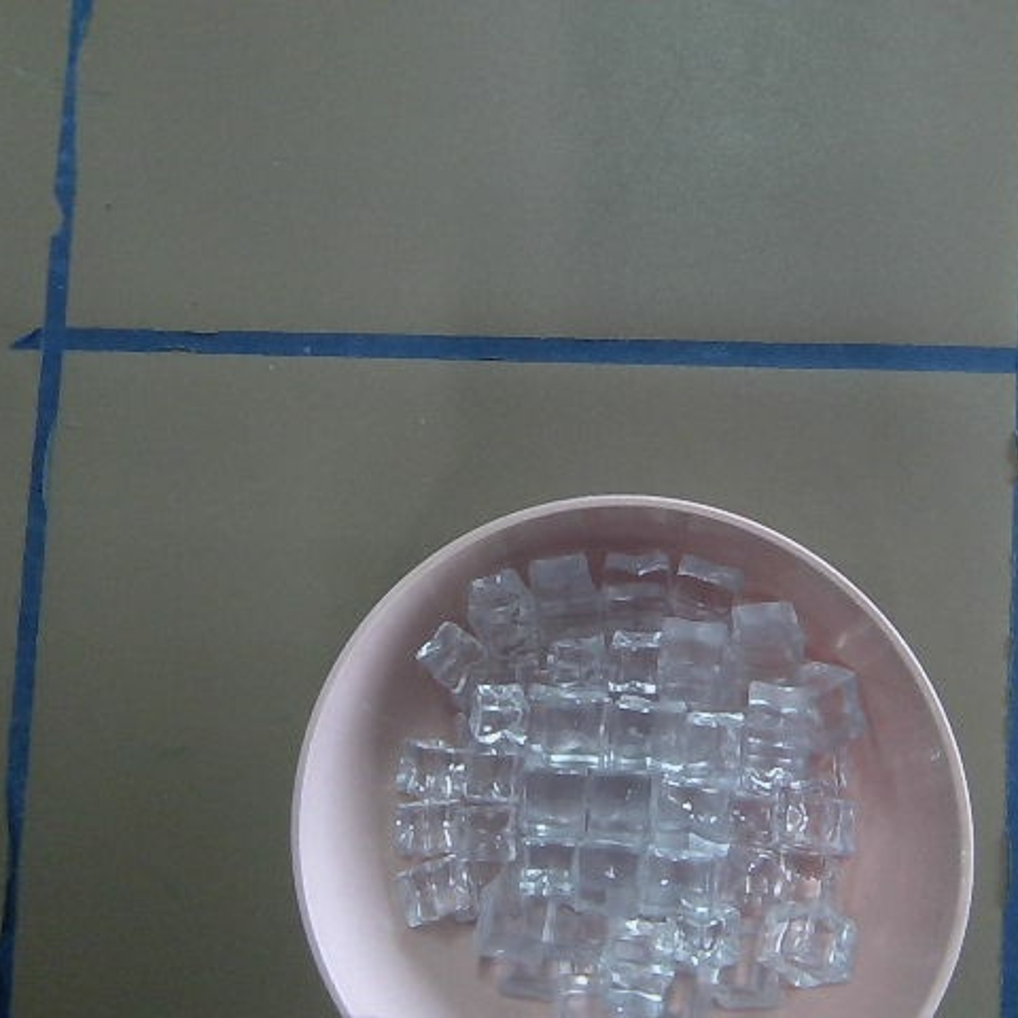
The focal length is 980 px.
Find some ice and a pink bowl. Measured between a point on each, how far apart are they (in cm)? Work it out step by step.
Ice: pixel (811, 938), depth ≈ 33.3 cm
Pink bowl: pixel (910, 874), depth ≈ 31.3 cm
Gap across the image ≈ 4.0 cm
Depth gap = 33.3 - 31.3 = 2.0 cm
Total distance = √(gap across the image² + depth gap²) = √(4.0² + 2.0²) = 4.5 cm
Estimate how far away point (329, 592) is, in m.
0.41
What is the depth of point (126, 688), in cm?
41.3
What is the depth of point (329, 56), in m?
0.42
